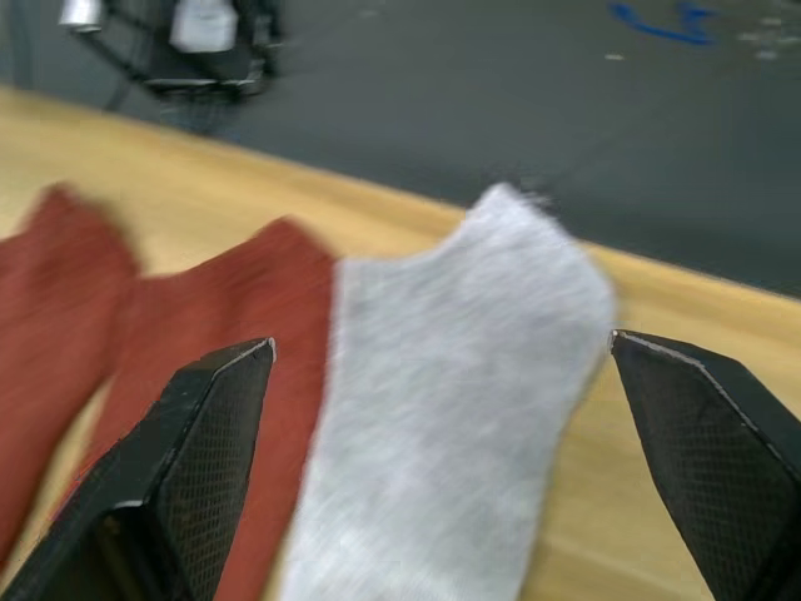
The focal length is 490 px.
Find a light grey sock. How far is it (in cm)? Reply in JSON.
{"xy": [468, 343], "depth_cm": 16.6}
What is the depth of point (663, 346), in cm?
8.7
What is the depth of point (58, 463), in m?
0.182
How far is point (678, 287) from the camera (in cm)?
16.6
